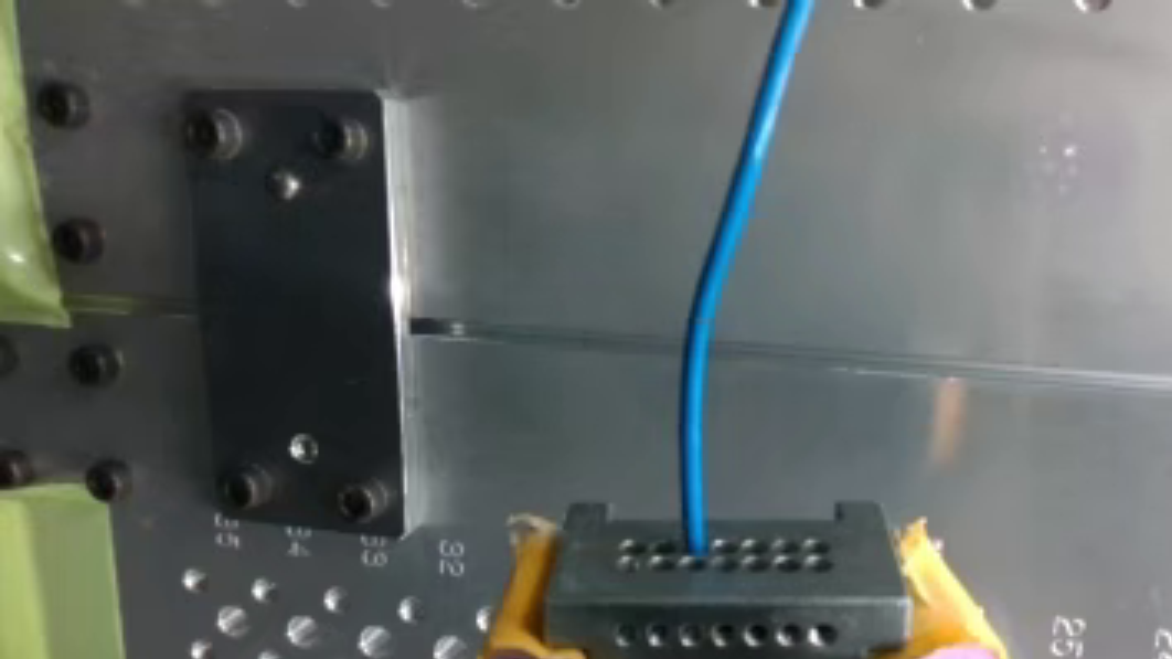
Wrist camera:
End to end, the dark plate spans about 9.7cm.
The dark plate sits 22.5cm from the camera.
